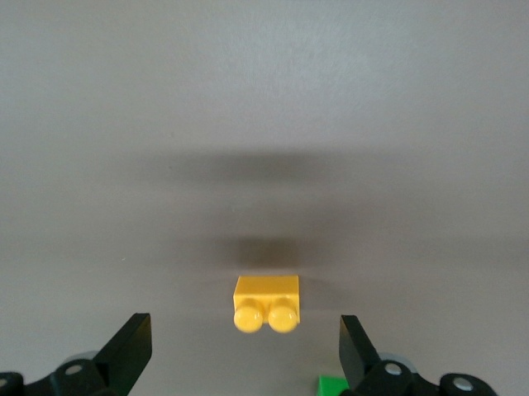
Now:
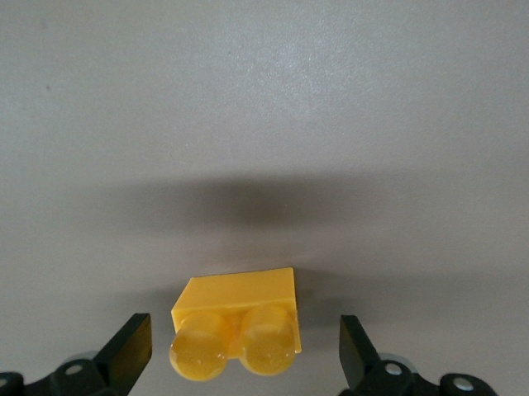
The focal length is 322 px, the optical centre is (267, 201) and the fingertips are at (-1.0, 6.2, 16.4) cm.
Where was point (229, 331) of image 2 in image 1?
[262, 309]
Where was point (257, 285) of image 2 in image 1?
[277, 284]
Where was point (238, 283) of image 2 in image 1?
[266, 282]
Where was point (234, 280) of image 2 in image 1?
[263, 280]
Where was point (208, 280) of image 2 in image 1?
[249, 279]
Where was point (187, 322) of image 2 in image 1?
[241, 302]
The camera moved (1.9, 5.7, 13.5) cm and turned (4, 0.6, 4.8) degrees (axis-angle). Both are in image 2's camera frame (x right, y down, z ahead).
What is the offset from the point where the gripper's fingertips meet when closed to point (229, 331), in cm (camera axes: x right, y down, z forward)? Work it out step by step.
Same point in image 1: (262, 309)
Lens distortion: small
Without the rotation = (262, 309) rotated by (-4, -0.6, -4.8) degrees = (269, 335)
Parallax in x = 269 − 229 = 40 px
Pixels from centre = 269 − 267 = 2 px
Depth = (focal length × move right − pixels from centre × move ahead) / parallax = (322 × 1.9 − 2 × 13.5) / 40 = (611.8 − 27) / 40 = 584.8 / 40 = 14.6 cm
Right of the camera = (x − centre x) × depth / focal length = (229 − 267) × 14.6 / 322 = -1.7 cm
Down from the camera = (y − centre y) × depth / focal length = (331 − 201) × 14.6 / 322 = 5.9 cm
From the fingertips = (right, down, depth) − fingertips = (-1.7, 5.9, 14.6) − (-1.0, 6.2, 16.4) = (-0.7, -0.3, -1.8) cm
Between the fingers? yes
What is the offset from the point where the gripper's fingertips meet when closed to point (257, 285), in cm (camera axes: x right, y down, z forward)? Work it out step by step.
Same point in image 1: (277, 284)
Lens distortion: small
Without the rotation = (277, 284) rotated by (-4, -0.6, -4.8) degrees = (282, 307)
Parallax in x = 282 − 257 = 25 px
Pixels from centre = 282 − 267 = 15 px
Depth = (focal length × move right − pixels from centre × move ahead) / parallax = (322 × 1.9 − 15 × 13.5) / 25 = (611.8 − 202.5) / 25 = 409.3 / 25 = 16.4 cm
Right of the camera = (x − centre x) × depth / focal length = (257 − 267) × 16.4 / 322 = -0.5 cm
Down from the camera = (y − centre y) × depth / focal length = (285 − 201) × 16.4 / 322 = 4.3 cm
From the fingertips = (right, down, depth) − fingertips = (-0.5, 4.3, 16.4) − (-1.0, 6.2, 16.4) = (0.5, -1.9, 0.0) cm
Between the fingers? no
